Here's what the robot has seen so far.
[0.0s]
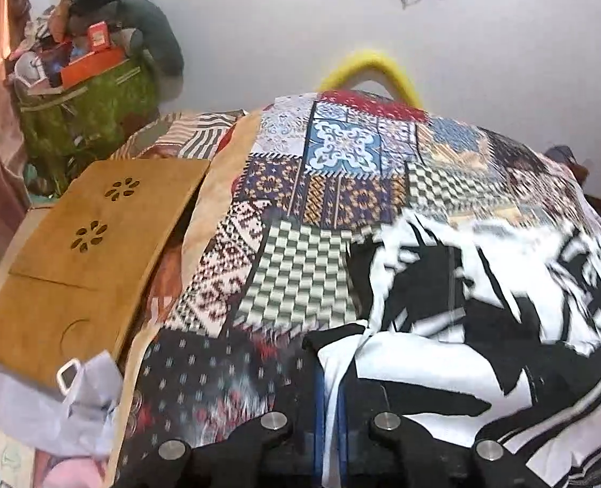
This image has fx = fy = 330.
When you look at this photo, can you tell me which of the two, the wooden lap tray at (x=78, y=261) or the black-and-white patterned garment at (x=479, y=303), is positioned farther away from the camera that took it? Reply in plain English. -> The wooden lap tray is further away.
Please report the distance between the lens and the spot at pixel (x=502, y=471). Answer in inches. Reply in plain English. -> Around 1.9 in.
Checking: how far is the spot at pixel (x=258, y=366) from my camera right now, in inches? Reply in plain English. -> It's about 11.4 in away.
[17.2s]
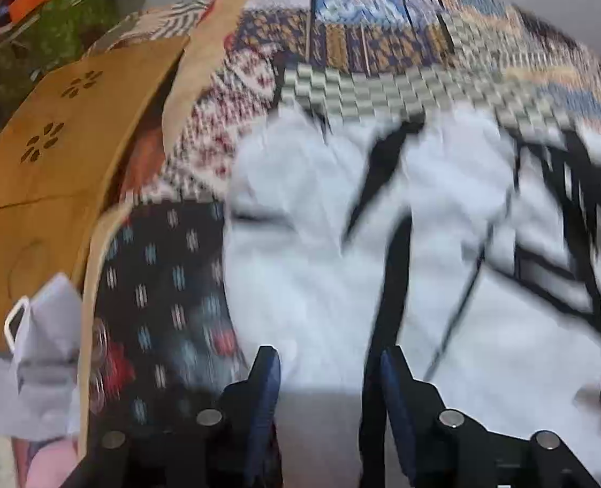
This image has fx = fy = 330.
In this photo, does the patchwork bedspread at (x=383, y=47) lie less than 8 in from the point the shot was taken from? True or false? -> false
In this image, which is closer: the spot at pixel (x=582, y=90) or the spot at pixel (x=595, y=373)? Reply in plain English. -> The spot at pixel (x=595, y=373) is closer to the camera.
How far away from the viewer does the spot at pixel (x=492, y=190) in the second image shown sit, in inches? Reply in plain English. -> Close to 5.0 in.
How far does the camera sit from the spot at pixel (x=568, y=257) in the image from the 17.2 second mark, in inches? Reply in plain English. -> The depth is 4.5 in.
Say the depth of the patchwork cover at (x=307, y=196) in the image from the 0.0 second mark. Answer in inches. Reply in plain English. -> Roughly 20.7 in.
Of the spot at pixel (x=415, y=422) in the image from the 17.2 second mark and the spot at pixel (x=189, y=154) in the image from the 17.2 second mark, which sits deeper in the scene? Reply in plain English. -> The spot at pixel (x=189, y=154) in the image from the 17.2 second mark is farther.
